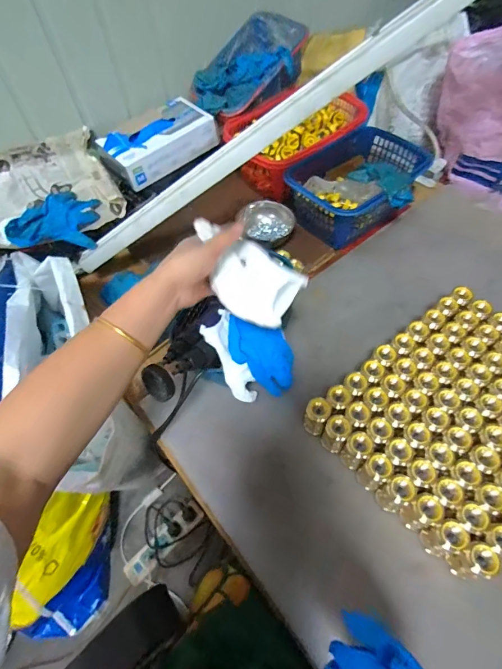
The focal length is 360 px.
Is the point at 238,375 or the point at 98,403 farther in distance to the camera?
the point at 238,375

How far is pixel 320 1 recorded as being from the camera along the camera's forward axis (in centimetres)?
101.7

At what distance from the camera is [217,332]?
463 mm

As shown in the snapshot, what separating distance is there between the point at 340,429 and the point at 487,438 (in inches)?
6.90

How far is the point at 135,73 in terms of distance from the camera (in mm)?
748

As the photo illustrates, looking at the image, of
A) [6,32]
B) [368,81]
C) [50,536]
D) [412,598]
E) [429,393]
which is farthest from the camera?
[368,81]

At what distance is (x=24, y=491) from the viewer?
0.27 meters

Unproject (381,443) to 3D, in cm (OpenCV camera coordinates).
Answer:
(16.5, 13.8, 45.3)

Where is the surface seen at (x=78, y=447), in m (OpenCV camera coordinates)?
(-0.152, 0.100, 0.316)

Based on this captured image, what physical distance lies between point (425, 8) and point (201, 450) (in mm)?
627

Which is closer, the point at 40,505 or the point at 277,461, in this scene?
the point at 40,505

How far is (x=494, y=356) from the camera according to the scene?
19.09 inches

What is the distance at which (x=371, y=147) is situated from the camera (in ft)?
2.38

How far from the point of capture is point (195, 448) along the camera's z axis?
20.80 inches

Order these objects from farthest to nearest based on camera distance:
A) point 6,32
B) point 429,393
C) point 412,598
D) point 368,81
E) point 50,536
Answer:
point 368,81 → point 50,536 → point 6,32 → point 429,393 → point 412,598

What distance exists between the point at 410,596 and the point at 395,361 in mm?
276

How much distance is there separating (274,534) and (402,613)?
160 mm

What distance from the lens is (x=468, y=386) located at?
46.5 cm

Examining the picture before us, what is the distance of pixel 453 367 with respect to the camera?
0.48 metres

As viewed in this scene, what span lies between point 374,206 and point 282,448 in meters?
0.43

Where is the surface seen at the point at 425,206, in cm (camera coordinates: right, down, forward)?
(35.4, -25.9, 72.3)

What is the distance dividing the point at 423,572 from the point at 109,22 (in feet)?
3.23

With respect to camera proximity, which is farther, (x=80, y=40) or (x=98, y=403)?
(x=80, y=40)
